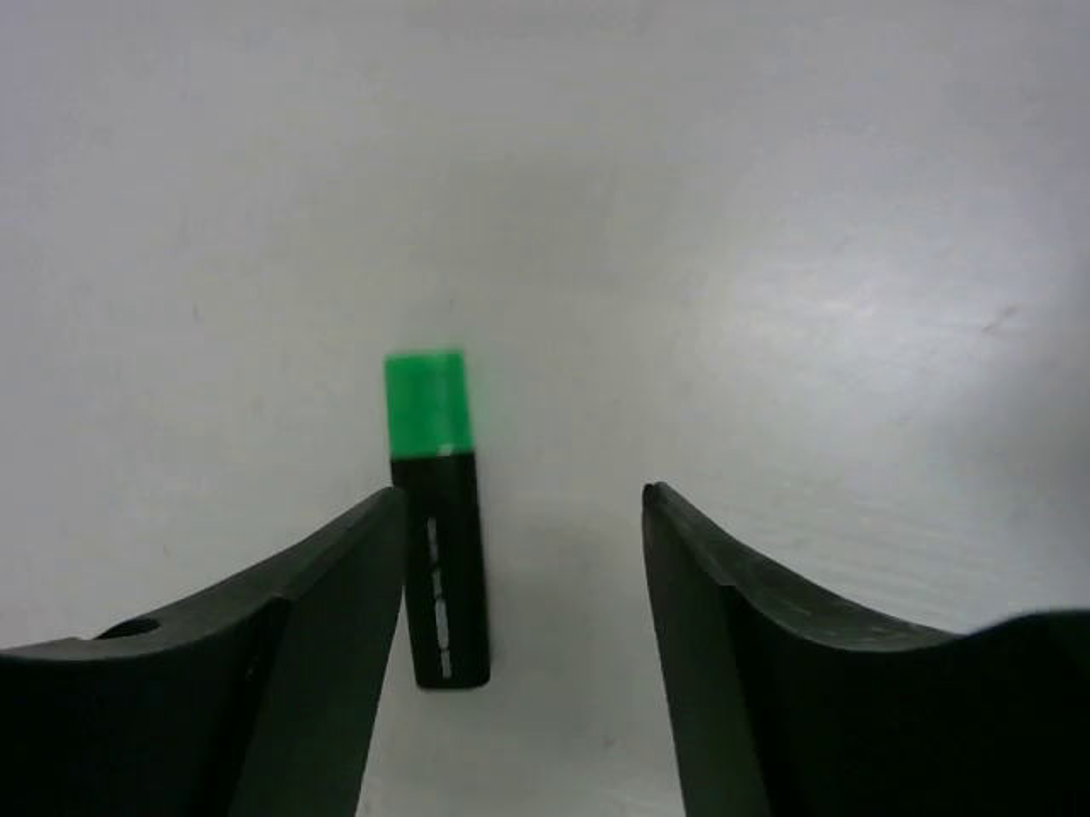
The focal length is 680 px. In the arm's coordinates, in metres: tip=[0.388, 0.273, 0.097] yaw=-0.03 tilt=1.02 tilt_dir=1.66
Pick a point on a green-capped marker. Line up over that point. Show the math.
Green-capped marker: pixel (433, 463)
Spot straight below the gripper: (573, 502)
Offset right in the image ≈ -0.041 m
Offset up in the image ≈ 0.012 m
Image right, in the arm's axes = (cos(yaw), sin(yaw)) = (cos(-0.03), sin(-0.03)) = (1.000, -0.030)
Image up, in the arm's axes = (-sin(yaw), cos(yaw)) = (0.030, 1.000)
Move = offset right · image right + offset up · image up = -0.041 · (1.000, -0.030) + 0.012 · (0.030, 1.000) = (-0.041, 0.013) m
New position = tip + move = (0.388, 0.273) + (-0.041, 0.013) = (0.347, 0.286) m
Length of the move = √((-0.041)² + 0.013²) = 0.043 m
Lined up before moving (within 0.02 m)? 0.043 ≥ 0.02, so no
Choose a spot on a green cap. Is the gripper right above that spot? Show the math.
Green cap: pixel (426, 382)
Spot straight below the gripper: (573, 502)
Offset right in the image ≈ -0.044 m
Offset up in the image ≈ 0.038 m
Image right, in the arm's axes = (cos(yaw), sin(yaw)) = (cos(-0.03), sin(-0.03)) = (1.000, -0.030)
Image up, in the arm's axes = (-sin(yaw), cos(yaw)) = (0.030, 1.000)
Move = offset right · image right + offset up · image up = -0.044 · (1.000, -0.030) + 0.038 · (0.030, 1.000) = (-0.043, 0.039) m
New position = tip + move = (0.388, 0.273) + (-0.043, 0.039) = (0.345, 0.312) m
Length of the move = √((-0.043)² + 0.039²) = 0.058 m
Lined up (within 0.02 m)? 0.058 ≥ 0.02, so no
